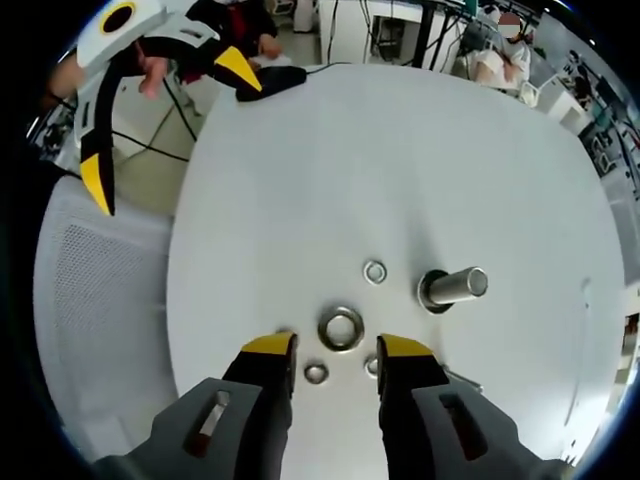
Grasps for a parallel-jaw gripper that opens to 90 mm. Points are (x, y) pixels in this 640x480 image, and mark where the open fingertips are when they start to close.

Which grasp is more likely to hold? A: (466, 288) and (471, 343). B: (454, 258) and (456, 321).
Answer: B

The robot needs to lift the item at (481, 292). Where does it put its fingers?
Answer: [[443, 260], [452, 318]]

